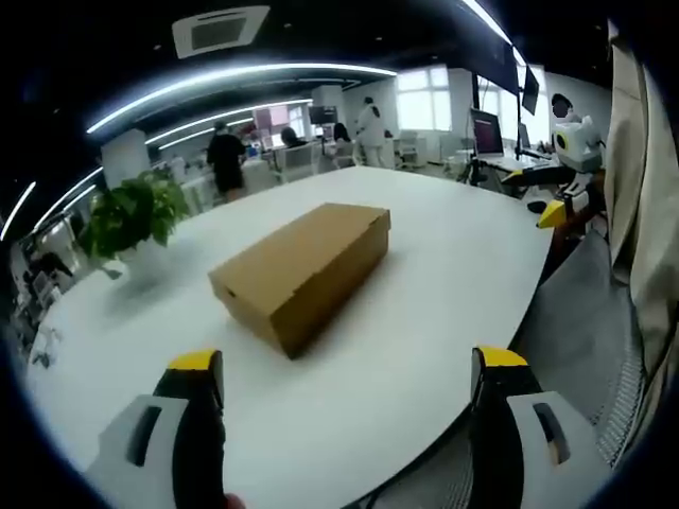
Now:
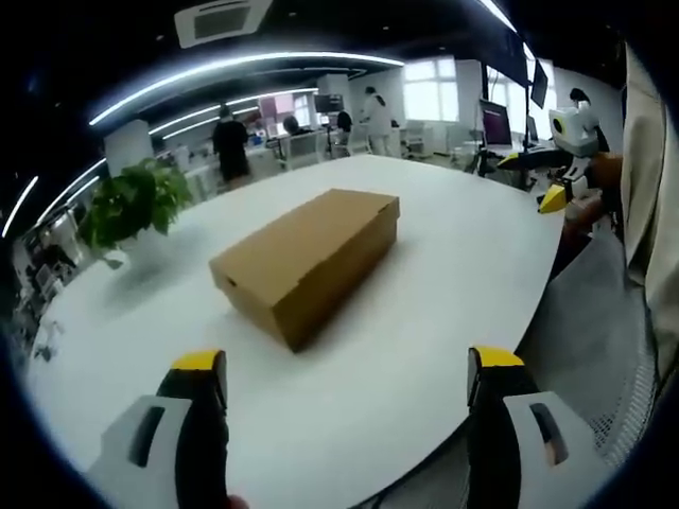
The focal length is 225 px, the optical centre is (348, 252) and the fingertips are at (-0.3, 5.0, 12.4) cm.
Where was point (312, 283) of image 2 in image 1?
[307, 294]
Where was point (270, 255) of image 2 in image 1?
[266, 267]
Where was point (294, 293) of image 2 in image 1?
[290, 303]
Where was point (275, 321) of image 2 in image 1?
[272, 330]
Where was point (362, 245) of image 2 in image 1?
[354, 257]
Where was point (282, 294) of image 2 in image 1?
[279, 304]
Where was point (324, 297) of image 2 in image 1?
[319, 306]
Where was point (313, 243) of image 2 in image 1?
[307, 255]
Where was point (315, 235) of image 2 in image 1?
[309, 249]
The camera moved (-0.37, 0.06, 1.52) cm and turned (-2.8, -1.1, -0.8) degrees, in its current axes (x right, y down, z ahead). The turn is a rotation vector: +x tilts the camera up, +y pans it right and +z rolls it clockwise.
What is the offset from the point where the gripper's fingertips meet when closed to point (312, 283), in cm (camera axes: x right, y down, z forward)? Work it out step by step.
Match in image 1: (307, 294)
Lens distortion: small
With the camera's turn undone = (307, 294) rotated by (2.8, 1.1, 0.8) degrees = (311, 282)
Parallax in x = 311 - 312 = -1 px, too small to triangulate
Estimated depth ~ 24.7 cm
Right of the camera = (x - centre x) * depth / focal length = (312 - 348) * 24.7 / 225 = -4.0 cm
Down from the camera = (y - centre y) * depth / focal length = (283 - 252) * 24.7 / 225 = 3.4 cm
Offset = (right, down, depth) - fingertips = (-4.0, 3.4, 24.7) - (-0.3, 5.0, 12.4) = (-3.7, -1.6, 12.3) cm
Between the fingers? no
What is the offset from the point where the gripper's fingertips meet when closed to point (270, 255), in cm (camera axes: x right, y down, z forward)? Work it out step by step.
Match in image 1: (266, 267)
Lens distortion: small
With the camera's turn undone = (266, 267) rotated by (2.8, 1.1, 0.8) degrees = (271, 255)
Parallax in x = 271 - 270 = 1 px, too small to triangulate
Estimated depth ~ 27.5 cm
Right of the camera ~ -10.0 cm
Down from the camera ~ 0.3 cm
Offset = (right, down, depth) - fingertips = (-10.0, 0.3, 27.5) - (-0.3, 5.0, 12.4) = (-9.7, -4.7, 15.1) cm
Between the fingers? no
